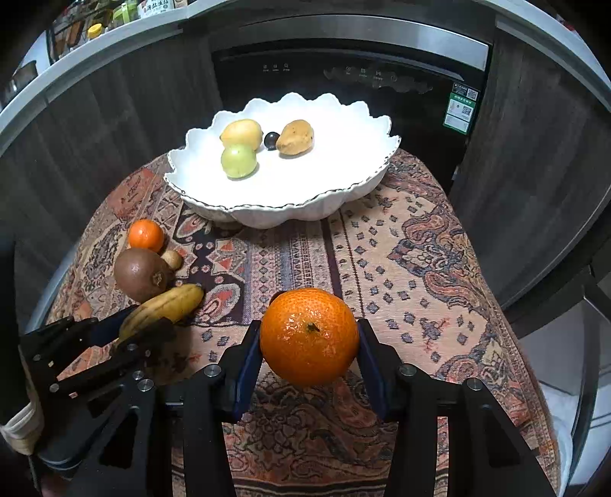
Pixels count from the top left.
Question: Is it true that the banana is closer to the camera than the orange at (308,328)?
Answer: No.

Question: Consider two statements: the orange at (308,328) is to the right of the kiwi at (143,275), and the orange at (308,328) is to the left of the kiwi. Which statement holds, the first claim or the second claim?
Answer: The first claim.

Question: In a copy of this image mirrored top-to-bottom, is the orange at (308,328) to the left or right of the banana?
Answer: Right.

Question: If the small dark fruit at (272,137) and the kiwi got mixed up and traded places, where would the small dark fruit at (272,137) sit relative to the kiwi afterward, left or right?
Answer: Left.

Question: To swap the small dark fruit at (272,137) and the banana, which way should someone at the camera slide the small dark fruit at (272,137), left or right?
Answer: Left.

